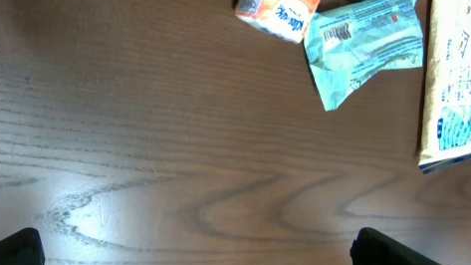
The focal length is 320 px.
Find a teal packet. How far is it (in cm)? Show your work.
Pixel: (363, 40)
Opposite edges: (309, 66), (420, 29)
Apparent size = sqrt((420 - 309)^2 + (66 - 29)^2) = 117 px
Actual size: about 10.0 cm
Depth = focal length * actual size / apparent size = 320 * 10.0 / 117 = 27.4 cm
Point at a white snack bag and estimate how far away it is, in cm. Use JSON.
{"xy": [469, 51], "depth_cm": 33.9}
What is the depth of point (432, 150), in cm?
39.1
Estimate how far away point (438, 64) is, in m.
0.342
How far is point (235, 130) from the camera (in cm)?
28.0
